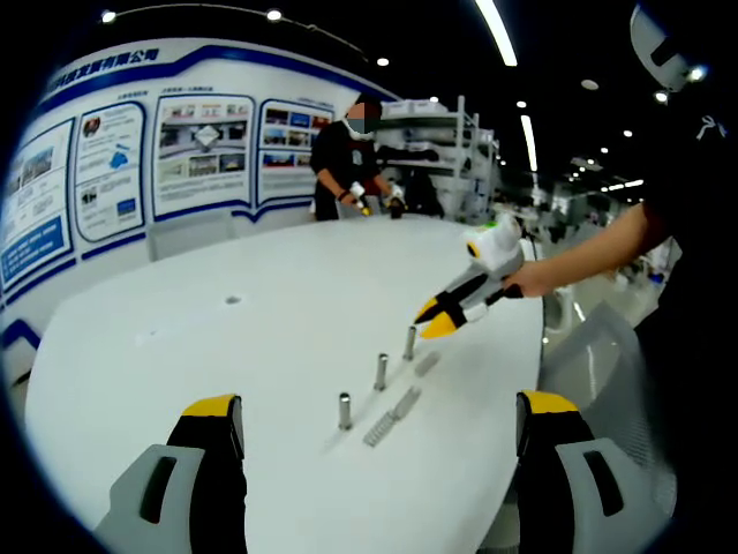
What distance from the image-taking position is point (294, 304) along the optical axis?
50.2 cm

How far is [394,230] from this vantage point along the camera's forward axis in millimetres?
1270

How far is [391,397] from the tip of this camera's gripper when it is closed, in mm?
205

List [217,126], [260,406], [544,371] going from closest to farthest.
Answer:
[260,406] → [544,371] → [217,126]

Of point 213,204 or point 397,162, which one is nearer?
point 213,204

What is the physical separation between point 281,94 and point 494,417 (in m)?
2.773

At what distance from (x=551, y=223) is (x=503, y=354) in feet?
15.984

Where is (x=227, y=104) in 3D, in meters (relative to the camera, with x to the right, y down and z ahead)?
(-1.290, -1.561, 1.415)

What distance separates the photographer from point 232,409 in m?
0.081

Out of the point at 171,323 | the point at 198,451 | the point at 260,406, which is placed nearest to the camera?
the point at 198,451

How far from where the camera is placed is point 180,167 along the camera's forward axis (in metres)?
1.345

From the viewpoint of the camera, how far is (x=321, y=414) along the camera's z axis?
26.4cm

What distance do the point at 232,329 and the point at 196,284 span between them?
28.5 centimetres

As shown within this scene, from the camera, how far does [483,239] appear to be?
29.2 cm

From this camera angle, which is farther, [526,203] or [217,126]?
[526,203]

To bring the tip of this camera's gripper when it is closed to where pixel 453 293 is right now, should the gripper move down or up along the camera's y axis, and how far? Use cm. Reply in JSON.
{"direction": "up", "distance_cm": 4.2}

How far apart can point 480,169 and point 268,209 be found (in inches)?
110.03

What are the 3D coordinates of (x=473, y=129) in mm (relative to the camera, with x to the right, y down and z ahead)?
(1143, -1783, 2279)

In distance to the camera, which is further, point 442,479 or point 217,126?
point 217,126

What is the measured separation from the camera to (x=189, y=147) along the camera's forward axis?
4.376 ft

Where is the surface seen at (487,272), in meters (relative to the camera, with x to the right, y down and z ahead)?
(0.157, -0.014, 0.318)

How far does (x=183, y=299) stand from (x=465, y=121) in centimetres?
273.7

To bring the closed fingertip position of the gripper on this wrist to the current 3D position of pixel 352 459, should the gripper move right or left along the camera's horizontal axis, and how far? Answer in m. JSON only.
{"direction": "left", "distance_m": 0.028}

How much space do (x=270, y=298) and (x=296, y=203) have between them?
222.2 centimetres

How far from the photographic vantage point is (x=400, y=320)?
0.474 m

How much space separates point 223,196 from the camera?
177.3 centimetres

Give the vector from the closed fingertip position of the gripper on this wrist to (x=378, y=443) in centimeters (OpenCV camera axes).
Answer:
(0.0, 12.2, 11.7)
